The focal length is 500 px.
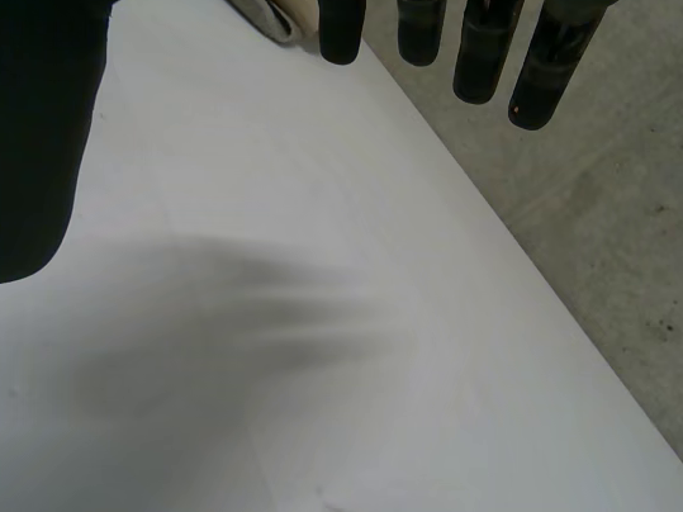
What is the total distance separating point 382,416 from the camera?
0.251 m

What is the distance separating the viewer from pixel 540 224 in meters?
0.667

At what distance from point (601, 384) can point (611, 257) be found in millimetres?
164

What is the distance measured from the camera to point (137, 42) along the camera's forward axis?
31.7 centimetres

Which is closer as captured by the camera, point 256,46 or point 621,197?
point 256,46

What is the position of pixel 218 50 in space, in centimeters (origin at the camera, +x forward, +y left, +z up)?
(40.1, 10.1, 16.9)

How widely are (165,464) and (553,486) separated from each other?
26.1 cm

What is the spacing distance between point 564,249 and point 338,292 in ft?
1.494

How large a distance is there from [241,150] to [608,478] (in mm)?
364

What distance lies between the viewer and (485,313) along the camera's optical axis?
0.425 m

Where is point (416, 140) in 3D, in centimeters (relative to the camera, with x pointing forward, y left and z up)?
(65.1, -9.7, 15.1)

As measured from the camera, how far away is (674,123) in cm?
57.7

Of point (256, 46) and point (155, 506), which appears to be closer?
point (155, 506)

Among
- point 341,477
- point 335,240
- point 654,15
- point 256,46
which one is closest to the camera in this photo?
point 341,477

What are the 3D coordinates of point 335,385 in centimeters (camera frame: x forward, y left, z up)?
(24.1, 0.3, -6.2)

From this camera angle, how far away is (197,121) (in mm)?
301

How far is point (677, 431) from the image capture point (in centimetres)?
56.4

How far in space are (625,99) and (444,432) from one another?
1.723 feet

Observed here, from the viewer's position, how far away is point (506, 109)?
27.66 inches

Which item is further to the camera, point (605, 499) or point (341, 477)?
point (605, 499)

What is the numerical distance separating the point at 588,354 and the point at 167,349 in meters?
0.520

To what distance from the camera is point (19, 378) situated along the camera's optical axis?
145 millimetres

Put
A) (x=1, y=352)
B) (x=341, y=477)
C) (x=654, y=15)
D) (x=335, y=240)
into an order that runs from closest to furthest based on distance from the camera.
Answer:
(x=1, y=352)
(x=341, y=477)
(x=335, y=240)
(x=654, y=15)
